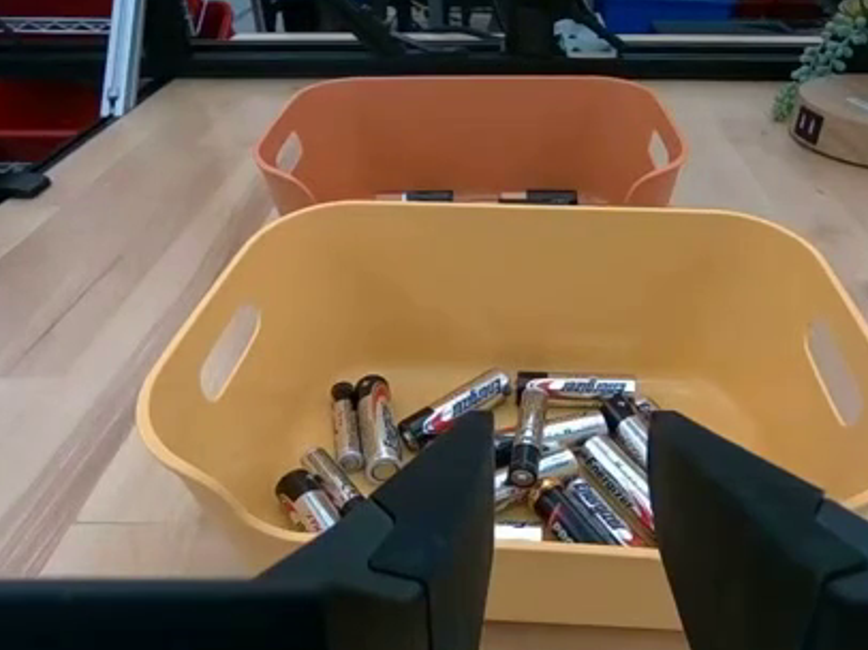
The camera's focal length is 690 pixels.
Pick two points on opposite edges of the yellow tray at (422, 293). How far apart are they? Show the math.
Physical size ≈ 20.8 cm
Opposite edges: (140, 403), (865, 326)
Apparent size = √((865 − 140)² + (403 − 326)²) = 729 px
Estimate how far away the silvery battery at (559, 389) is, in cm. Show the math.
Physical size ≈ 4.9 cm
Opposite edges: (516, 389), (636, 389)
Apparent size = 636 − 516 = 120 px
Distance from the camera = focal length × physical size ÷ apparent size = 690 × 4.9 ÷ 120 = 28.2 cm
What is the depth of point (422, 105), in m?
0.42
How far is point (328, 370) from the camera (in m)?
0.29
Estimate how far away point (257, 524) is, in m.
0.17
